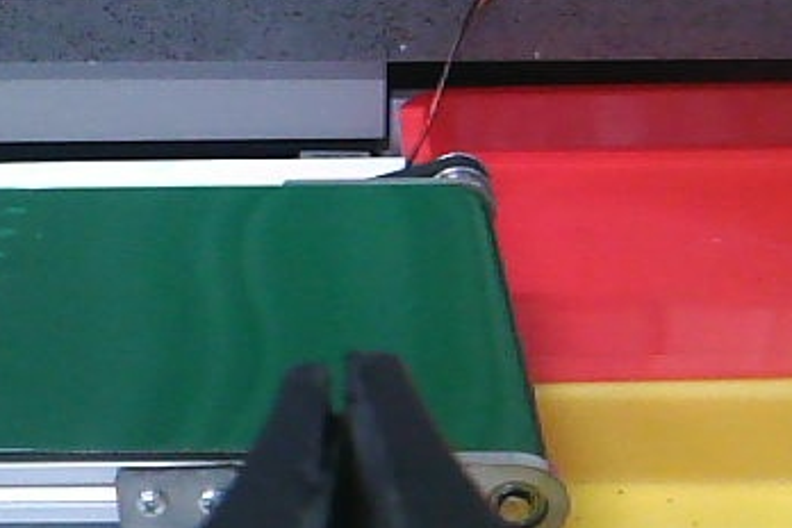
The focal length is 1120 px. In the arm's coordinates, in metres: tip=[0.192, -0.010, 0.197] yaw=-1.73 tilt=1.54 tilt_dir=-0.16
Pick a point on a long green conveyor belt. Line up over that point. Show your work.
Long green conveyor belt: pixel (46, 317)
Going straight down, the gripper lands: below the picture
Error right in the picture ≈ -0.097 m
Error up in the picture ≈ 0.204 m
Picture right, in the arm's axes = (cos(yaw), sin(yaw)) = (cos(-1.73), sin(-1.73)) = (-0.159, -0.987)
Picture up, in the arm's axes = (-sin(yaw), cos(yaw)) = (0.987, -0.159)
Move = error right × picture right + error up × picture up = -0.097 × (-0.159, -0.987) + 0.204 × (0.987, -0.159) = (0.217, 0.063) m
Target = tip + move = (0.192, -0.010) + (0.217, 0.063) = (0.409, 0.053) m
Distance to move = √(0.217² + 0.063²) = 0.226 m
Lined up already (within 0.02 m)? 0.226 ≥ 0.02, so no
